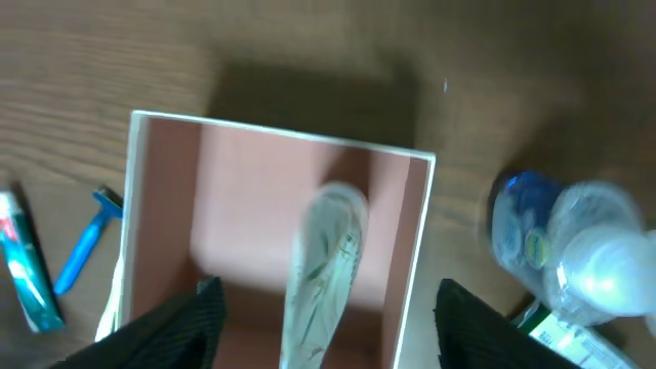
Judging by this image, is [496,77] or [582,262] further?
[496,77]

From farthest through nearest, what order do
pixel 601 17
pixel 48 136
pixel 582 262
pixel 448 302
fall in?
pixel 48 136, pixel 601 17, pixel 582 262, pixel 448 302

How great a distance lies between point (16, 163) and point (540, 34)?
0.491 metres

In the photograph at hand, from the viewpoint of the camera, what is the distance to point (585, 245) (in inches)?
6.62

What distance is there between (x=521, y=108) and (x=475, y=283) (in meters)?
0.153

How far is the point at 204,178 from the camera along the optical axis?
307 millimetres

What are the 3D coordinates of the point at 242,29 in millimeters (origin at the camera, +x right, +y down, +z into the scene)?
(-72, -134, 289)

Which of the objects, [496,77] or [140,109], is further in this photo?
[140,109]

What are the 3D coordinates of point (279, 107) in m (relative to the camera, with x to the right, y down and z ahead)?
(-0.040, -0.067, 0.292)

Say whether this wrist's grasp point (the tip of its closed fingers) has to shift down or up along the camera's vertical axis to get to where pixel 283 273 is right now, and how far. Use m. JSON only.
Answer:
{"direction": "down", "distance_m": 0.048}

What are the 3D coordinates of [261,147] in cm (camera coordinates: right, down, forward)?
(-5.6, -3.2, 29.7)

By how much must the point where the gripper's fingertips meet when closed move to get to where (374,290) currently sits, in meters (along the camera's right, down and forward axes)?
(0.045, 0.062, 0.205)

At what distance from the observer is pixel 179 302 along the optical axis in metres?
0.070

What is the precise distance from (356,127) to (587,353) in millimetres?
257

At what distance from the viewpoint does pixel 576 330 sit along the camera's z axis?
25.8 cm

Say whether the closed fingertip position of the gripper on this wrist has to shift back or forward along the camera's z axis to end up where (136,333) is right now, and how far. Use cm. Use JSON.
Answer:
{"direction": "back", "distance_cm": 3.6}

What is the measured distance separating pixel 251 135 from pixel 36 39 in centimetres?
22.6

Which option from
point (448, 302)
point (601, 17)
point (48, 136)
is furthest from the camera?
point (48, 136)

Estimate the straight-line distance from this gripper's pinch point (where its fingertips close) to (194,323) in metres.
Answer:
0.037

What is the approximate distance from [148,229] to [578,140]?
1.131 ft

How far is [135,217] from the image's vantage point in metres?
0.228

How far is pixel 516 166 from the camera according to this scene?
276 mm

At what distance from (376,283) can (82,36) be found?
0.353 metres

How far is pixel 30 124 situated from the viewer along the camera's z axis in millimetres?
319

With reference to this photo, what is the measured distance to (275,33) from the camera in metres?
0.286

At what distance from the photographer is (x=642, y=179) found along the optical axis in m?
0.266
